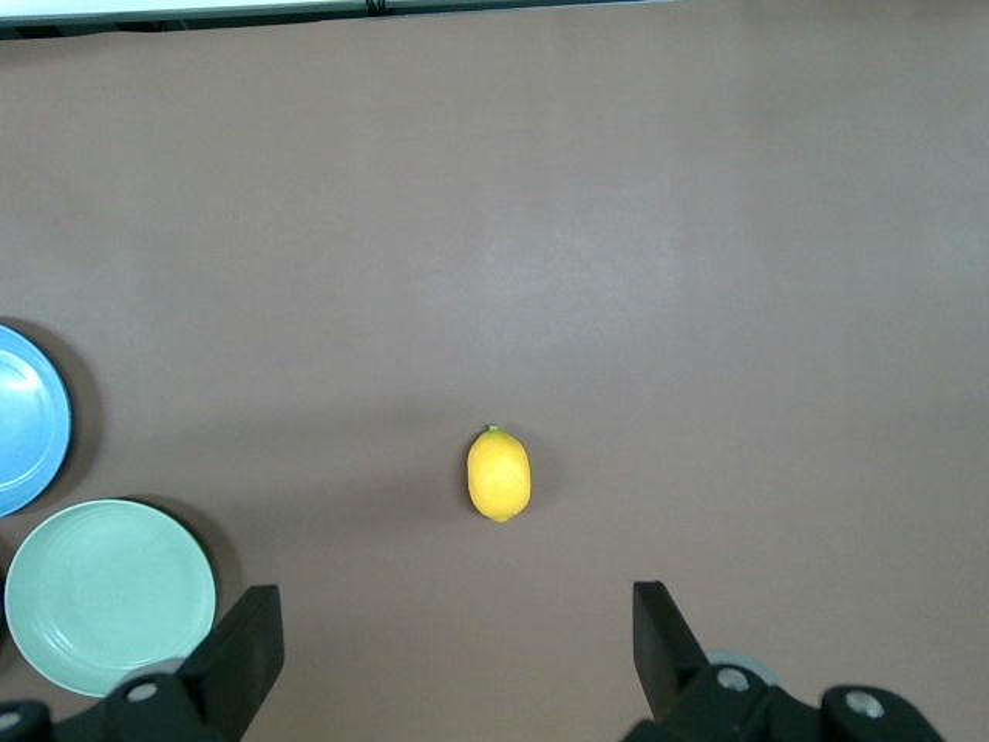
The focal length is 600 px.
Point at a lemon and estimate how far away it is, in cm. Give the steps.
Location: (499, 479)
Edges: (495, 425), (502, 521)
Size in the image = √((502 − 495)² + (521 − 425)²) = 96 px
Real size ≈ 9.1 cm
Distance from the camera = focal length × real size / size in the image = 600 × 9.1 / 96 = 56.9 cm
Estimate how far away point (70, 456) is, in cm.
59.2
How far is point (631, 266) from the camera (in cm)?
60.1
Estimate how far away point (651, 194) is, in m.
0.60
